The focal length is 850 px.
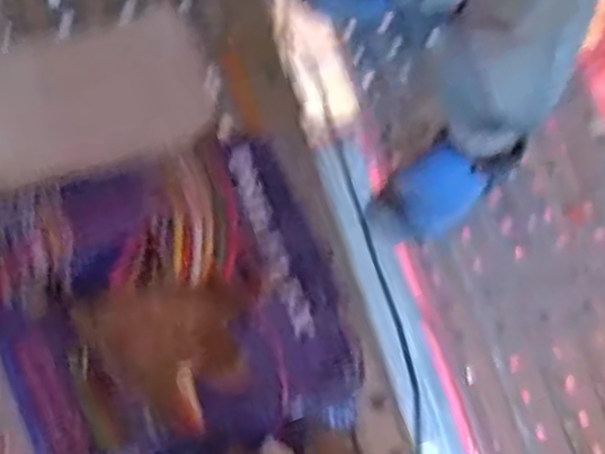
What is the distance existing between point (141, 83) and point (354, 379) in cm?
39.1

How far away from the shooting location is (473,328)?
1273mm

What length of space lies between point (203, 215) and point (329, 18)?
813 mm

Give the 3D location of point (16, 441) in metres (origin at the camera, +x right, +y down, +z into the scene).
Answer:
(-0.250, 0.187, 0.726)

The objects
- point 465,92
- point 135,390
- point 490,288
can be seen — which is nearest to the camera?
point 135,390

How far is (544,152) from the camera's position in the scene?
1.36 m

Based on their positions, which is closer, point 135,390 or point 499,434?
point 135,390

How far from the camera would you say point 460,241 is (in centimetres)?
132.0

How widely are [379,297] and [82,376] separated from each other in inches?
25.15

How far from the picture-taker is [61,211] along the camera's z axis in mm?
750

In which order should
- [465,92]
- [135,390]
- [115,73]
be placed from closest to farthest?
[135,390]
[115,73]
[465,92]

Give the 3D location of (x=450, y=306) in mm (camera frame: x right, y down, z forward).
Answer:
(217, 119, 1276)

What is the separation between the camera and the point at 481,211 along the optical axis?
1.34m

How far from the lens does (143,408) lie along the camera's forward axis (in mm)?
709

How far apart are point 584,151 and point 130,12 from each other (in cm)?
78.1

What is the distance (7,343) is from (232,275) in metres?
0.20

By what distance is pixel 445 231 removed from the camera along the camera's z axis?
133.5cm

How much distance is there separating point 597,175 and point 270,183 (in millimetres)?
751

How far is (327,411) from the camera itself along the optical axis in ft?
2.41

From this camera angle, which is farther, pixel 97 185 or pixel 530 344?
pixel 530 344

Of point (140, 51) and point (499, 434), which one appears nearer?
point (140, 51)

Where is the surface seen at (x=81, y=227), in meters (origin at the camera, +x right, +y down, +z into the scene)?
(-0.198, 0.000, 0.753)

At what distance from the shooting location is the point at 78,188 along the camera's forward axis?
75.8 cm
